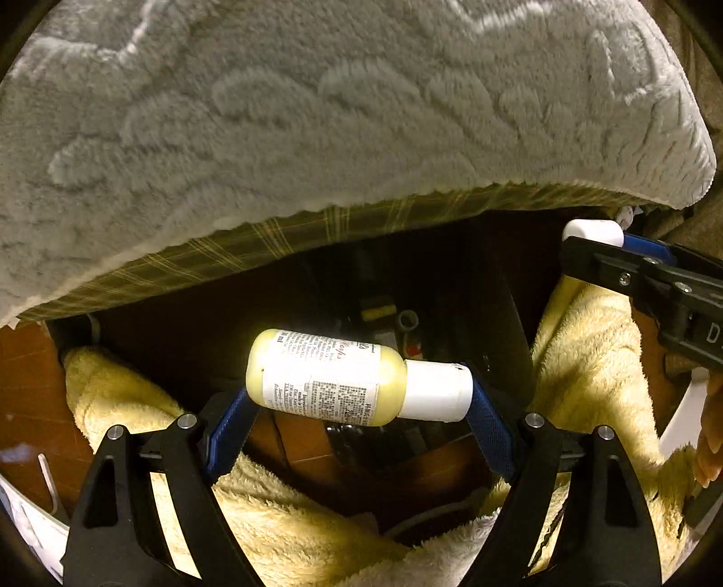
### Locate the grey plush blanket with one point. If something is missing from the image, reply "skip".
(316,113)

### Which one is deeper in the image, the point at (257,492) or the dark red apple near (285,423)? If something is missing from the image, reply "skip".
skip

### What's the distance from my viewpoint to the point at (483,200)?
16.6 cm or so.

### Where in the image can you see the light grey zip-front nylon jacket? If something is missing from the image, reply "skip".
skip

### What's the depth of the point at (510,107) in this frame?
I'd estimate 8.0 cm.

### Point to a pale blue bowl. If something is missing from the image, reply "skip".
skip

